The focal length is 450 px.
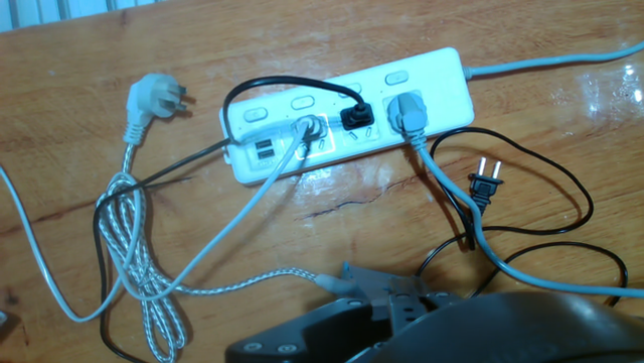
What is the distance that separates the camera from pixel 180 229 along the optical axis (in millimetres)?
418

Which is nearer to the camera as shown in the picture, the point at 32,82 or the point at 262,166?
the point at 262,166

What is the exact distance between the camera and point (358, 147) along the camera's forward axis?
39.5cm

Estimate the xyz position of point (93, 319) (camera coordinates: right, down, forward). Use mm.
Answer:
(-213, 123, 414)

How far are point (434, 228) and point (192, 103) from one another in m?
0.252

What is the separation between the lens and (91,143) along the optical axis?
1.380 ft

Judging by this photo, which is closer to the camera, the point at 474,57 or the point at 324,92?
the point at 324,92

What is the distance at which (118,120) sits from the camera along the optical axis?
42.2 centimetres

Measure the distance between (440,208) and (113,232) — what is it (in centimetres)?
29.5

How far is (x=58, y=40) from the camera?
0.424 m

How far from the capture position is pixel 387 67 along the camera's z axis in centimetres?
39.3

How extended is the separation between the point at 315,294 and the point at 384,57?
0.229m

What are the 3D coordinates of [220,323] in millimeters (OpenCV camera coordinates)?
(-98, 127, 415)

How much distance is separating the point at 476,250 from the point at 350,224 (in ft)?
0.387

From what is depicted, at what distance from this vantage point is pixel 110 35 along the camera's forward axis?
425mm

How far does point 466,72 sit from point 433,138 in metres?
0.065

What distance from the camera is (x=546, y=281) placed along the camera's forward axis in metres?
0.391

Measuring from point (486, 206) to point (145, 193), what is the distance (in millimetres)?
311

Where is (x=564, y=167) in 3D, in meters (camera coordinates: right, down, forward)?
(0.218, -0.014, 0.423)

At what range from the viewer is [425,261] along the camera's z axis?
0.417 m
